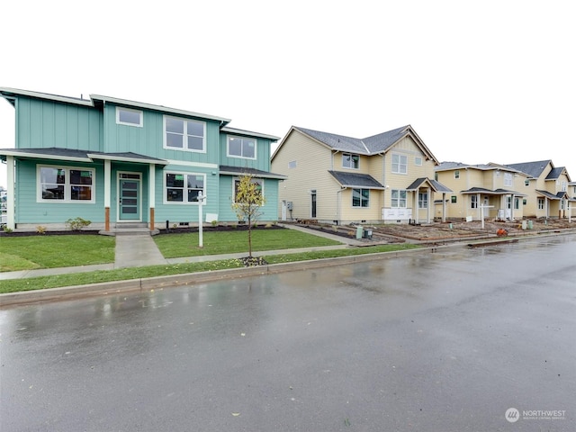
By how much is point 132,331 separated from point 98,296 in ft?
7.81

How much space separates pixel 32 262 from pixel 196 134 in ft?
35.2

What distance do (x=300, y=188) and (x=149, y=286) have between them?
21514 mm

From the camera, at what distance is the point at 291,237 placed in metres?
14.9

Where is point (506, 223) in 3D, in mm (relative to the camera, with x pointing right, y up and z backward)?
(21863, -766, -29453)

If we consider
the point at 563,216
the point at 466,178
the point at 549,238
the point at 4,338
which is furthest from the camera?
the point at 563,216

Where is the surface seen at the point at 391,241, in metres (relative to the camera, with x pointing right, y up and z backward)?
(5.36, -1.32, -15.17)

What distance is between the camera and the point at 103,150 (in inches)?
594

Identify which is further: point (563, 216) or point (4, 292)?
point (563, 216)

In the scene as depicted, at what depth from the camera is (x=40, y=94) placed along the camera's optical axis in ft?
46.3

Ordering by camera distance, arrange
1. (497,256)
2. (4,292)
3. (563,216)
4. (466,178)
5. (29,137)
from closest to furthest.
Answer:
(4,292) < (497,256) < (29,137) < (466,178) < (563,216)

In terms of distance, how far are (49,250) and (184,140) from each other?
29.5 feet

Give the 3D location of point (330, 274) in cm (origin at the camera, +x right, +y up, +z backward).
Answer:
(122, -168, -836)

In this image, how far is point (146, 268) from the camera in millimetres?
7867

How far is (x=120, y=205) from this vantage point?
50.6 ft

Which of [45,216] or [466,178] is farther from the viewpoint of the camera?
[466,178]

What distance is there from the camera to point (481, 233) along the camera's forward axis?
2056 cm

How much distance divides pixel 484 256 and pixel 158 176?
16.1 metres

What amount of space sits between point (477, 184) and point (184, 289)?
38.4 meters

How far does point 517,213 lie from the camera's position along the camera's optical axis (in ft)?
127

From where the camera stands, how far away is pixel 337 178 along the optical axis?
23.2m

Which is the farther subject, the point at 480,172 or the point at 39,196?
the point at 480,172

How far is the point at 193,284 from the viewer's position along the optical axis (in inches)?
281
